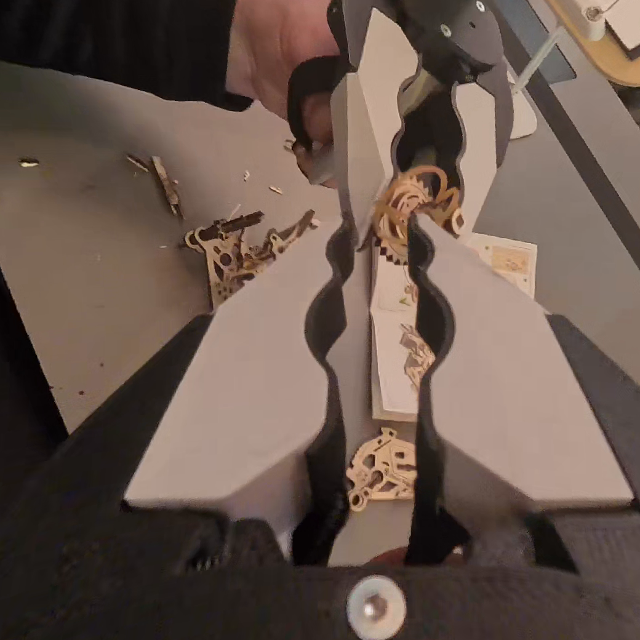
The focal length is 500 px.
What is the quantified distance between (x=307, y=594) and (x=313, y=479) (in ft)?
0.069

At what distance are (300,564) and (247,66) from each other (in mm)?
303

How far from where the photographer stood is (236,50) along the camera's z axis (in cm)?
27.2

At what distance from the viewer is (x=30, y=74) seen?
0.375 m

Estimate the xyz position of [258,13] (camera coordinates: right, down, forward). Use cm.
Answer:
(-3.2, -16.5, 25.6)

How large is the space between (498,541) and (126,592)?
0.042 m

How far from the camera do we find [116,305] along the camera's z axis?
1.148ft

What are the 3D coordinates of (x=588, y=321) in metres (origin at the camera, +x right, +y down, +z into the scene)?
(0.279, 0.001, 0.484)

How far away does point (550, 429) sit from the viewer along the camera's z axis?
0.233 feet

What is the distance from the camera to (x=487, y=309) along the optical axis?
3.64 inches

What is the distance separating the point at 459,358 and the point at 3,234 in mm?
345

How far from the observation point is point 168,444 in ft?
0.247

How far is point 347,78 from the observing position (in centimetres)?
17.0

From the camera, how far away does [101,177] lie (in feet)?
1.214

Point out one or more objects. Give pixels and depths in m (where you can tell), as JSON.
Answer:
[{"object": "instruction sheet", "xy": [392, 346], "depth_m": 0.393}, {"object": "gear assembly", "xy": [405, 205]}, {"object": "grey table", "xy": [79, 90], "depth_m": 0.383}]
